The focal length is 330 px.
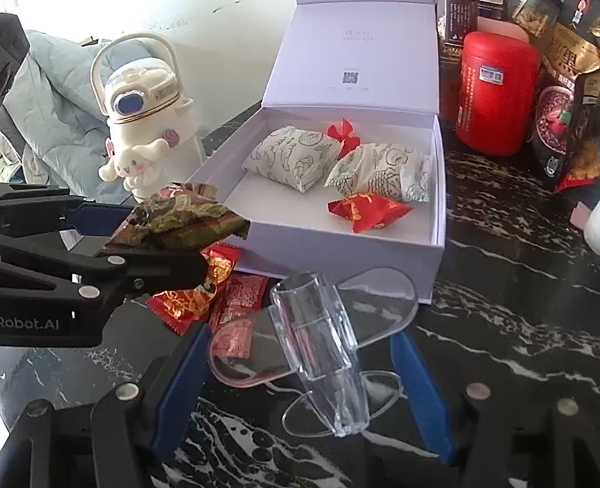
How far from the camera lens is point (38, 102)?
1.863 feet

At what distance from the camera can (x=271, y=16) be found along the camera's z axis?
24.09 inches

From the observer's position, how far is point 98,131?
731mm

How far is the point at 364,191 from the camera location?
1.010 feet

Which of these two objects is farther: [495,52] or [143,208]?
[495,52]

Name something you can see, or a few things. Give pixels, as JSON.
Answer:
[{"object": "clear plastic stand", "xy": [321, 350]}]

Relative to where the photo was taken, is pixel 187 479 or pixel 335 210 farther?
pixel 335 210

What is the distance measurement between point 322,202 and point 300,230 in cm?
11.5

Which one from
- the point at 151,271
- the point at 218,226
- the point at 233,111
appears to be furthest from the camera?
the point at 233,111

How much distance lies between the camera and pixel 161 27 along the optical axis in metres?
0.75

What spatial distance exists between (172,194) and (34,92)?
80.0cm

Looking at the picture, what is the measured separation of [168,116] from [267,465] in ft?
1.01

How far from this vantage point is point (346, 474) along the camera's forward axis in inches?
6.30

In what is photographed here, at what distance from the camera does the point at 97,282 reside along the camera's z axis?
104mm

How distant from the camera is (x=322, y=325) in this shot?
0.364 feet

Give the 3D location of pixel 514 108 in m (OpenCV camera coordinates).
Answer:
(0.263, -0.165, 0.320)

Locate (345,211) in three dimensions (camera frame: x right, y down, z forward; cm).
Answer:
(4.2, -3.0, 30.1)

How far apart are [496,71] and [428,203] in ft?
0.62
